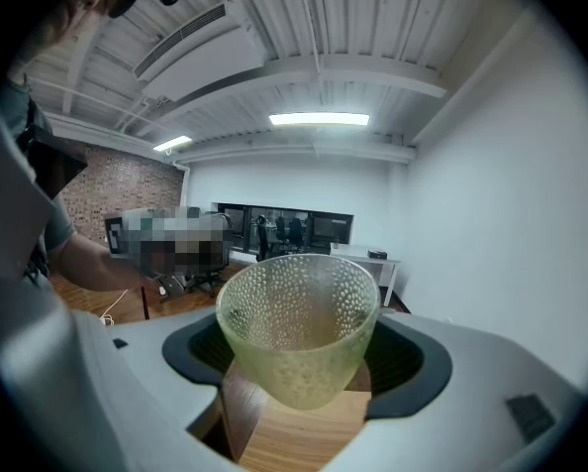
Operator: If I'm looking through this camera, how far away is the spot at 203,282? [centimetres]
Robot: 194.5 cm
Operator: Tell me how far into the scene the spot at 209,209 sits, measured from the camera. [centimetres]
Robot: 353.2 cm
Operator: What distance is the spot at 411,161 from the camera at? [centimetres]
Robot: 174.4 cm
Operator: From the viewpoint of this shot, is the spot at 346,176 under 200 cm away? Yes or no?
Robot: No
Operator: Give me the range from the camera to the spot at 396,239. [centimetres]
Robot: 212.4 cm
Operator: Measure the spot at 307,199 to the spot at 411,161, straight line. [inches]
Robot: 74.7 in
